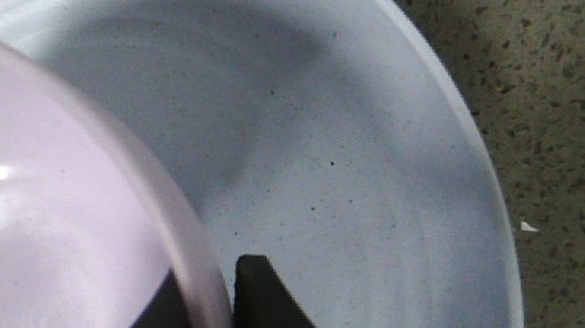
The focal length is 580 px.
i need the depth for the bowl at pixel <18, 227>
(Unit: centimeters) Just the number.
15.3

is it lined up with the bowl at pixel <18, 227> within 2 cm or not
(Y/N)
N.

